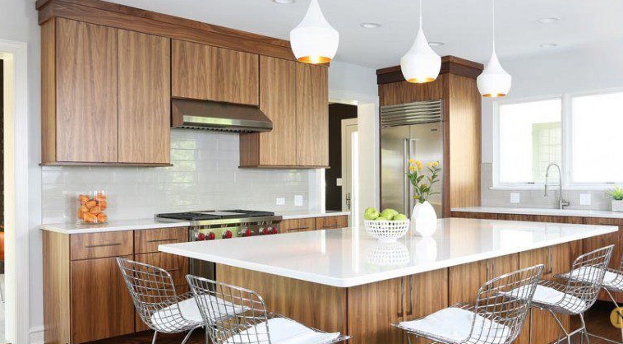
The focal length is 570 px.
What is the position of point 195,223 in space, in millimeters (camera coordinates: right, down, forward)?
(-860, 383, 4292)

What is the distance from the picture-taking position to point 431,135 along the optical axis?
6.08 meters

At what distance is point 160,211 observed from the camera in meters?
4.85

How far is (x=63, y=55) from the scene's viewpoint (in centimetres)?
401

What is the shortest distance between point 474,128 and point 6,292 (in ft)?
15.4

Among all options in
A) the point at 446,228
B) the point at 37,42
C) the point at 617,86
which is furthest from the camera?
the point at 617,86

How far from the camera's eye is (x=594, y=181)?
542cm

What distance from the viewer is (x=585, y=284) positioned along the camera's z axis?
2.97 meters

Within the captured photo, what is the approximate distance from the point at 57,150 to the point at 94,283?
0.94 meters

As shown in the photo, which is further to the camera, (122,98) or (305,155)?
(305,155)

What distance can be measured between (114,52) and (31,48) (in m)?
0.56

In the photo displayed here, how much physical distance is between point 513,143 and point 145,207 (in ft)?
12.7

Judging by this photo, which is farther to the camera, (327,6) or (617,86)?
(617,86)

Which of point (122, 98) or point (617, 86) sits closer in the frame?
point (122, 98)

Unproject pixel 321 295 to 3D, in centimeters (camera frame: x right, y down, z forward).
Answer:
(4, 52, 237)

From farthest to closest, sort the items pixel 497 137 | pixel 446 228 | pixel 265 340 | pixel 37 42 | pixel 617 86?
pixel 497 137
pixel 617 86
pixel 37 42
pixel 446 228
pixel 265 340

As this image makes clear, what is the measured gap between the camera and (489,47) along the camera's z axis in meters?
5.42

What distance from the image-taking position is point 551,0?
4024 mm

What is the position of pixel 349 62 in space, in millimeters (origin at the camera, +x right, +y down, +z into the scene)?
(421, -1186, 6226)

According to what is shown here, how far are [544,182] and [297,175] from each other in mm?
2562

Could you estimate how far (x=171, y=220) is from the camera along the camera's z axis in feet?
14.5

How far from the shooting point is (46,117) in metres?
4.16

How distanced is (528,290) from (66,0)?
138 inches
